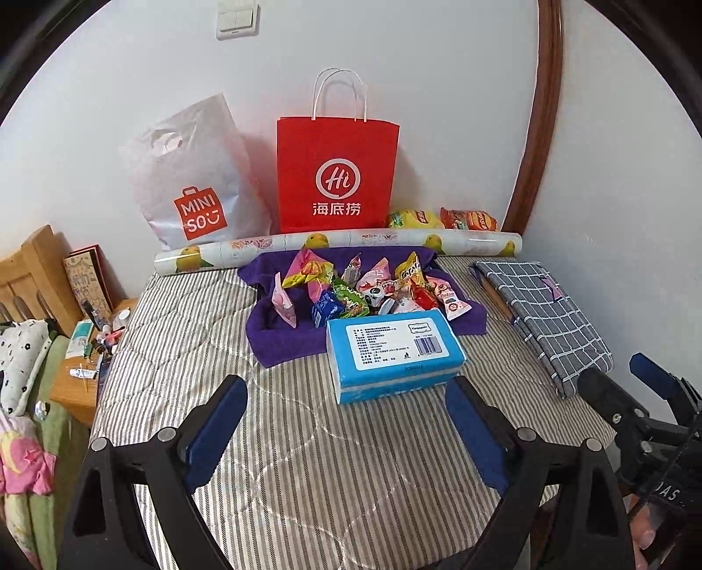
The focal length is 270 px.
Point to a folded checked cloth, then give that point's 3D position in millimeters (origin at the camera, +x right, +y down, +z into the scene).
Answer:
(544,316), at (385, 21, 419)

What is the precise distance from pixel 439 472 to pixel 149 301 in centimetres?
53.5

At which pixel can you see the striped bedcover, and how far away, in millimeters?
[197,333], 369 millimeters

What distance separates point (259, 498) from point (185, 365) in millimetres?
210

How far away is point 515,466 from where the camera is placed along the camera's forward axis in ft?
0.187

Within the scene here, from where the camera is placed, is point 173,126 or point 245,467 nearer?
point 245,467

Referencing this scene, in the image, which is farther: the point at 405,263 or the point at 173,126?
the point at 405,263

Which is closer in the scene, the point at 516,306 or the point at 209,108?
the point at 209,108

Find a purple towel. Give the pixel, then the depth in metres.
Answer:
(281, 337), 0.333 metres

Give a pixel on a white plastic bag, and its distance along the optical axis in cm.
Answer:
[192, 184], 38.5 cm

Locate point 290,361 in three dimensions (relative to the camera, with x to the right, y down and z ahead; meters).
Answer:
(-0.073, 0.075, 0.347)

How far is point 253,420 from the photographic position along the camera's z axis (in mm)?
278

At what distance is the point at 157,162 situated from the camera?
12.78 inches

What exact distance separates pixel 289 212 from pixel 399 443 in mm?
448

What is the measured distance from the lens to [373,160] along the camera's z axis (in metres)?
0.457

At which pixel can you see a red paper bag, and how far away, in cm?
(338, 175), 46.7 cm

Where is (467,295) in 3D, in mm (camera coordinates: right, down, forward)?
(237, -19, 488)

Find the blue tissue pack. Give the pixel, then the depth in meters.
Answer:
(395, 355), 0.294 meters

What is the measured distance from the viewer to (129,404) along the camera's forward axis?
25.8cm

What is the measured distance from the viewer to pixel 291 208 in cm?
50.2

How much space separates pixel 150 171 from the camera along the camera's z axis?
336 millimetres

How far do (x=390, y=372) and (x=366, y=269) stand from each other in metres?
0.269

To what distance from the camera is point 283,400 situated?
0.304 m
